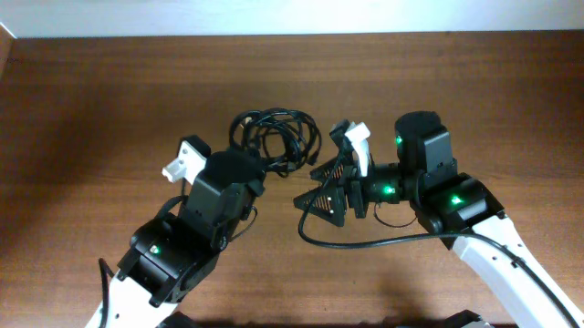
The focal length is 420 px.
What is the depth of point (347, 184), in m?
0.575
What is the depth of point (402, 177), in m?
0.587
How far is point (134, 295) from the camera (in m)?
0.427
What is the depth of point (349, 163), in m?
0.670
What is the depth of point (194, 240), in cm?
48.6
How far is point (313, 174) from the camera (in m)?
0.692
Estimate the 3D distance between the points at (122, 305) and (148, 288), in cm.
3.0
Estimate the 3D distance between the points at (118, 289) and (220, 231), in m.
0.124
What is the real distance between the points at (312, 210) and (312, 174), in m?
0.106
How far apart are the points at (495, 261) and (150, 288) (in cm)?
37.4
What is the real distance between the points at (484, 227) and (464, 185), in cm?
6.1
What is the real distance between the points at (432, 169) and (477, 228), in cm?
8.9
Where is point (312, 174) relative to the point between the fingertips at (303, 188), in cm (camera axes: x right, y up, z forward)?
1.6, 2.0, 4.0
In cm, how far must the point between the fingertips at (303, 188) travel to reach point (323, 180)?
5.3
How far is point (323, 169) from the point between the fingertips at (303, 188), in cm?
5.4
